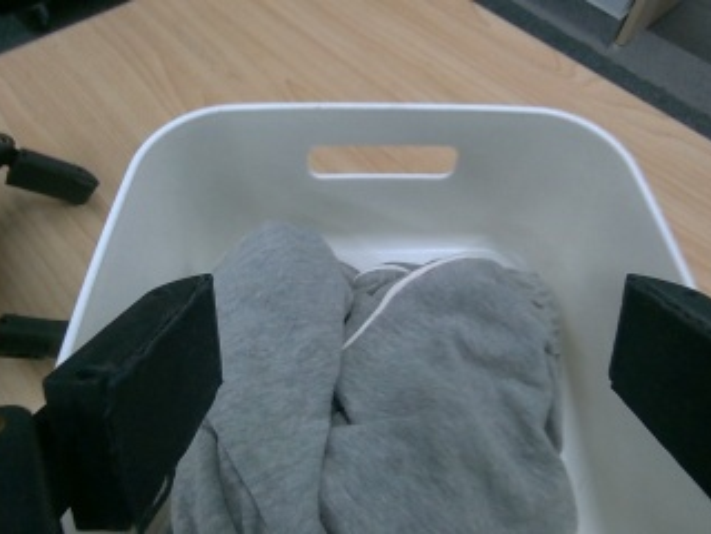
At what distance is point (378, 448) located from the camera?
0.152m

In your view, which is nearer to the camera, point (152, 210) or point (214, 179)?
point (152, 210)

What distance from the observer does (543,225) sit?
250 mm

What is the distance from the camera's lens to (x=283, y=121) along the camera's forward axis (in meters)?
0.213

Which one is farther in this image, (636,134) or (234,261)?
(636,134)

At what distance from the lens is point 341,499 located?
0.143 m

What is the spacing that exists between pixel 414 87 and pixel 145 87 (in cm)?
19.2

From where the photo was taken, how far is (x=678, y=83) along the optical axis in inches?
49.09

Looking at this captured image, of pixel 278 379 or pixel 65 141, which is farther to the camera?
pixel 65 141

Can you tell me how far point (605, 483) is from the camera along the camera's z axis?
20.8cm

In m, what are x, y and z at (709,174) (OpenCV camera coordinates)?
(0.237, -0.062, 0.311)

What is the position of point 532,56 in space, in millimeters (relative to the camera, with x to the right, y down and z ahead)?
(138, -164, 370)

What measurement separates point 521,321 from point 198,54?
31.3 cm

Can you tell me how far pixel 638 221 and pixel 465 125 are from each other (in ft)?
0.266

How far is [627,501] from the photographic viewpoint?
194 mm

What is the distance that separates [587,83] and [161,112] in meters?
0.310

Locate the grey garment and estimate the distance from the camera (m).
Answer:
(405, 390), 0.169 m

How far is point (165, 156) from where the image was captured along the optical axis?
0.203 m
